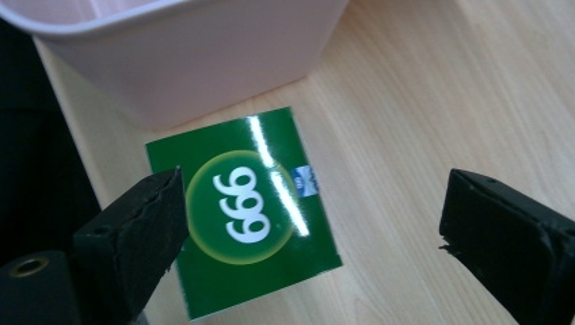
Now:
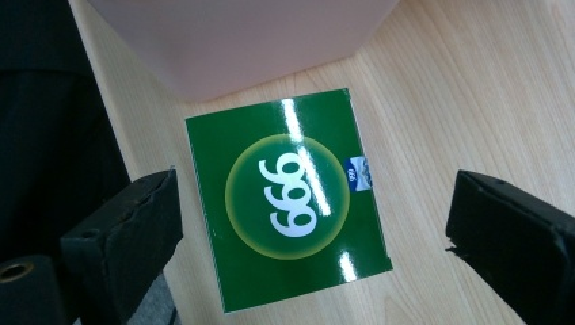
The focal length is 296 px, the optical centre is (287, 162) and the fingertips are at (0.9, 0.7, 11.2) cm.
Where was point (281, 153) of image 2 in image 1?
[233, 168]
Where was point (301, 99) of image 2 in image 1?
[249, 118]
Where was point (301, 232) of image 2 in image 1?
[256, 237]
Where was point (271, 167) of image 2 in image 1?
[225, 181]
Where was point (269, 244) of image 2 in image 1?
[227, 251]
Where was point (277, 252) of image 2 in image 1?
[235, 258]
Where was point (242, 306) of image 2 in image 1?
[206, 312]
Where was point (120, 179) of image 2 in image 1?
[91, 206]
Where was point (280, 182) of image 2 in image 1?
[234, 194]
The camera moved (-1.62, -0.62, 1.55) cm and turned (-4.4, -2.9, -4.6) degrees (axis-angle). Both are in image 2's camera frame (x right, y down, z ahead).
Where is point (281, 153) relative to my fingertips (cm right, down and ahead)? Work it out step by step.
Same point in image 1: (233, 168)
Lens distortion: small
Without the rotation = (233, 168) rotated by (4.4, 2.9, 4.6) degrees = (249, 142)
Disparity in x = 249 − 281 = -32 px
Pixels from centre = 249 − 287 = -38 px
Depth = (focal length × move right − pixels from centre × move ahead) ÷ disparity = (296 × (-1.62) − (-38) × 1.55) ÷ (-32) = (-479.52 − (-58.9)) ÷ (-32) = -420.62 ÷ (-32) = 13.1 cm
Right of the camera = (x − centre x) × depth ÷ focal length = (281 − 287) × 13.1 ÷ 296 = -0.3 cm
Down from the camera = (y − centre y) × depth ÷ focal length = (153 − 162) × 13.1 ÷ 296 = -0.4 cm
Offset = (right, down, depth) − fingertips = (-0.3, -0.4, 13.1) − (0.9, 0.7, 11.2) = (-1.2, -1.1, 1.9) cm
Between the fingers? no
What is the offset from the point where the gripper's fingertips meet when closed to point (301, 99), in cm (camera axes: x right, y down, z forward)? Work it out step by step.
Same point in image 1: (249, 118)
Lens distortion: small
Without the rotation = (249, 118) rotated by (4.4, 2.9, 4.6) degrees = (268, 92)
Disparity in x = 268 − 301 = -33 px
Pixels from centre = 268 − 287 = -19 px
Depth = (focal length × move right − pixels from centre × move ahead) ÷ disparity = (296 × (-1.62) − (-19) × 1.55) ÷ (-33) = (-479.52 − (-29.45)) ÷ (-33) = -450.07 ÷ (-33) = 13.6 cm
Right of the camera = (x − centre x) × depth ÷ focal length = (301 − 287) × 13.6 ÷ 296 = 0.6 cm
Down from the camera = (y − centre y) × depth ÷ focal length = (99 − 162) × 13.6 ÷ 296 = -2.9 cm
Offset = (right, down, depth) − fingertips = (0.6, -2.9, 13.6) − (0.9, 0.7, 11.2) = (-0.3, -3.6, 2.4) cm
Between the fingers? no
